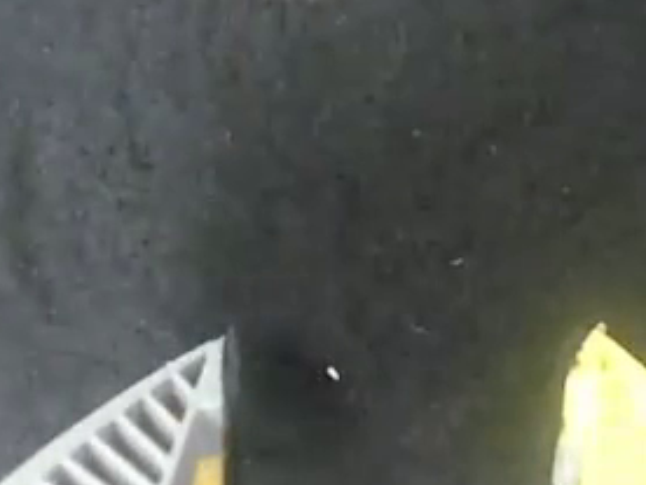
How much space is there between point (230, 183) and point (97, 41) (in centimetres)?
2.1

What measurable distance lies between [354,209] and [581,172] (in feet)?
0.086

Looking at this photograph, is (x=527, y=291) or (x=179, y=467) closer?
(x=179, y=467)

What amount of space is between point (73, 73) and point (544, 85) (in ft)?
0.170

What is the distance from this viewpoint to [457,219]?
121 mm

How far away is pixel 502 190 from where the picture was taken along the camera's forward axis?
12.0 cm

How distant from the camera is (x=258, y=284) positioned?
12.1cm

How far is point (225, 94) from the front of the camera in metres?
0.117

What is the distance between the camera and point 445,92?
0.387 feet

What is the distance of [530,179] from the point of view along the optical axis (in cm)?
12.0

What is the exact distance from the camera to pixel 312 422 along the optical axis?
0.408 ft

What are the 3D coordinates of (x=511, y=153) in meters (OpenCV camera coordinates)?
(0.021, -0.010, 0.119)

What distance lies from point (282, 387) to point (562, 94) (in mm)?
46

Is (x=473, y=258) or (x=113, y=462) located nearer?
(x=113, y=462)

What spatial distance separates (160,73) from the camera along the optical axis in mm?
117

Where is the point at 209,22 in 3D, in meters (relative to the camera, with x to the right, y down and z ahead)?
(-0.012, -0.024, 0.116)

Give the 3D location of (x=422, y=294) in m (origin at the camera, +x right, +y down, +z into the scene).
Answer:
(0.011, 0.006, 0.122)

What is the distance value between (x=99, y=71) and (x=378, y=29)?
0.101ft

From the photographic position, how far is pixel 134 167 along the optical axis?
119 mm
